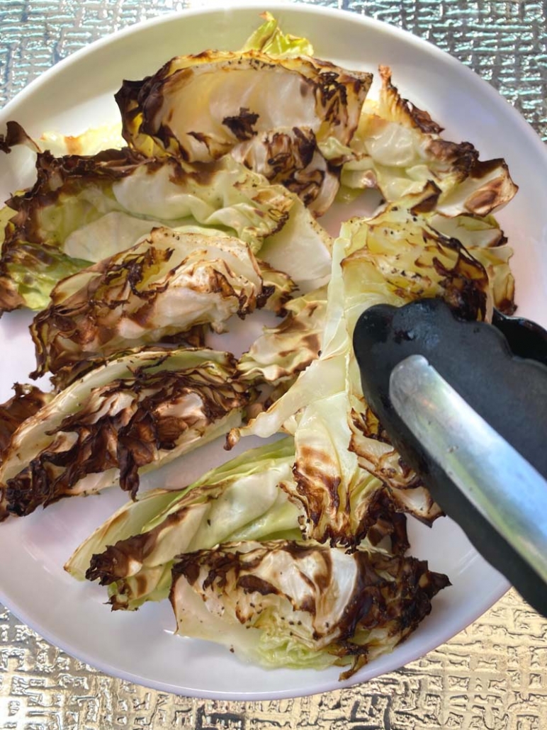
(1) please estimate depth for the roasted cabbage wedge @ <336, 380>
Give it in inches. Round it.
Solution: approx. 16 inches
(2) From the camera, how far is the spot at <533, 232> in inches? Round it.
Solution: approx. 17 inches
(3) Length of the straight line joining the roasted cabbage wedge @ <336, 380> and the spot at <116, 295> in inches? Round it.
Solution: approx. 4 inches
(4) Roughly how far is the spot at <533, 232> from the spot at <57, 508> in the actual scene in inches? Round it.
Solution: approx. 10 inches
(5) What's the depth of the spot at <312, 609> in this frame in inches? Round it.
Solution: approx. 16 inches
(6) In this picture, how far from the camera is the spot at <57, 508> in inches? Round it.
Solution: approx. 17 inches
